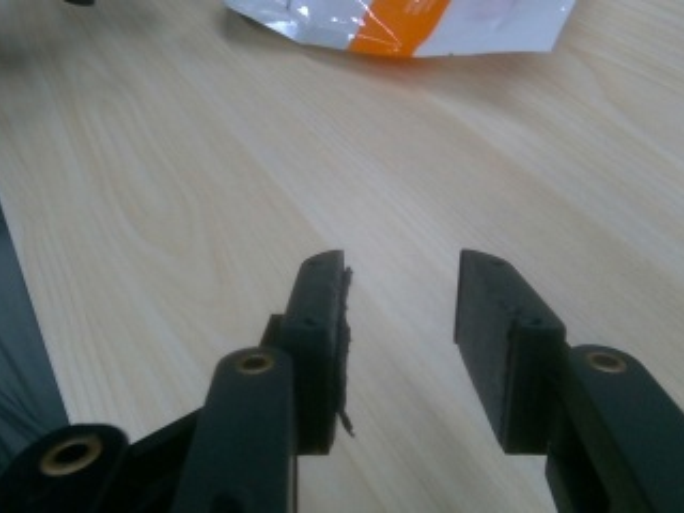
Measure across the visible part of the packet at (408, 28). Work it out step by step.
Real size ≈ 14.2 cm
Edge pixels: (272, 28), (561, 28)
Apparent size = 561 - 272 = 289 px
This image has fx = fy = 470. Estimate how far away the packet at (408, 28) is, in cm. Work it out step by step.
Distance = focal length × real size / apparent size = 470 × 14.2 / 289 = 23.1 cm
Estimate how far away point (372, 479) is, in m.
0.13
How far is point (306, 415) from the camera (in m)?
0.07
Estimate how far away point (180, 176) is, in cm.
21.3
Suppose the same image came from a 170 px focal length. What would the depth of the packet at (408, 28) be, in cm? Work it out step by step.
Distance = focal length × real size / apparent size = 170 × 14.2 / 289 = 8.4 cm
